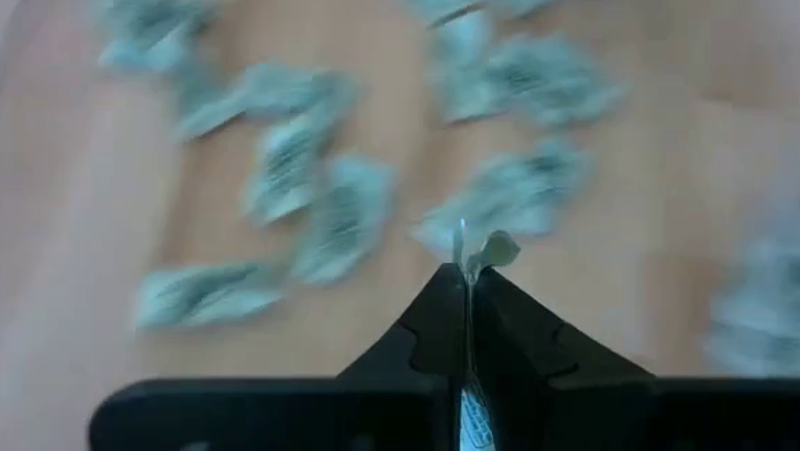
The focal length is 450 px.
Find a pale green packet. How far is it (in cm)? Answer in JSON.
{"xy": [350, 213], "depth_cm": 19.9}
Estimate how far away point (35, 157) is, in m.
0.198
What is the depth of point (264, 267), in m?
0.192
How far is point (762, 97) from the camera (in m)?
0.253
